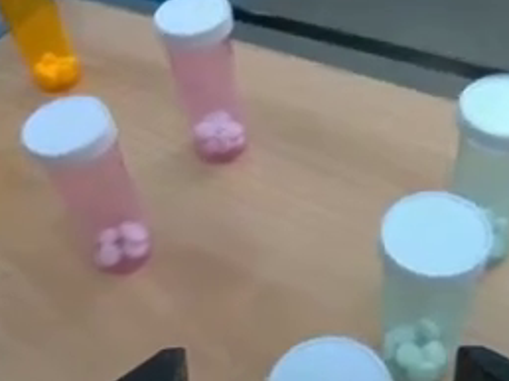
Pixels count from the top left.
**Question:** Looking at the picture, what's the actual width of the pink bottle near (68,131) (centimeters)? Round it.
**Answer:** Around 2 centimeters across.

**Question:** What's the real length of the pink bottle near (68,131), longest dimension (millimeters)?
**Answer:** Approximately 64 millimeters.

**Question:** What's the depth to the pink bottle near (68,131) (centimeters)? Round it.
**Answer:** Approximately 19 centimeters.

